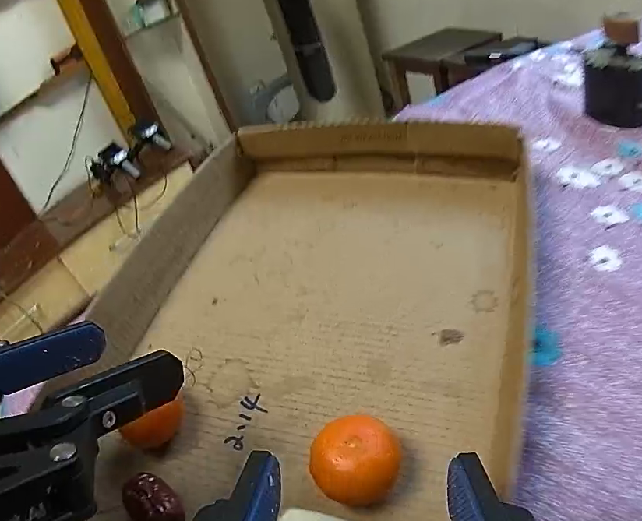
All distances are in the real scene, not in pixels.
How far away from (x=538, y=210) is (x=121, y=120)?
75.77 inches

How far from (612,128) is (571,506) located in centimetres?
30.7

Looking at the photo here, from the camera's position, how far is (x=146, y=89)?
181.7 centimetres

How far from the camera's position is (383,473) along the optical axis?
151 millimetres

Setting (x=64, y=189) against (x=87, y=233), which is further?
(x=64, y=189)

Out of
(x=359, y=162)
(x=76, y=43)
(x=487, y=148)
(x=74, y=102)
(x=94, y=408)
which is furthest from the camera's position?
(x=74, y=102)

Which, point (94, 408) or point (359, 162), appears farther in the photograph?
point (359, 162)

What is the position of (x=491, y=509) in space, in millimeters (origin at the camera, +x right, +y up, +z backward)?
(35, -51, -85)

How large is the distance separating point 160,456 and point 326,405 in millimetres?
81

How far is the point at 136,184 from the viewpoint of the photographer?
1658mm

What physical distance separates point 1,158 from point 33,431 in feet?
6.71

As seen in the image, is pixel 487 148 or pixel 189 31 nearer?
pixel 487 148

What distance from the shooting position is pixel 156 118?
73.99 inches

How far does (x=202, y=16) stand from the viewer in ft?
6.11

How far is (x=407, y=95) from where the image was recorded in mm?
1604

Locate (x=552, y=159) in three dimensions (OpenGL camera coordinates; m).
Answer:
(0.160, 0.077, -0.307)

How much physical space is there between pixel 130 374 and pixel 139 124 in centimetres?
192.0

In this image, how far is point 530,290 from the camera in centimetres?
17.8

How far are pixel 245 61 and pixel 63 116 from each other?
83.9 cm

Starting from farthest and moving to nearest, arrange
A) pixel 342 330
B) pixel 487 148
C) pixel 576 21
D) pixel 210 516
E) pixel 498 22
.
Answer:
pixel 498 22, pixel 576 21, pixel 487 148, pixel 342 330, pixel 210 516

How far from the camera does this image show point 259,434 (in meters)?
0.20

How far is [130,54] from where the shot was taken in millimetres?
1718

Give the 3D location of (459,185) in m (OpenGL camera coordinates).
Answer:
(0.088, 0.050, -0.300)
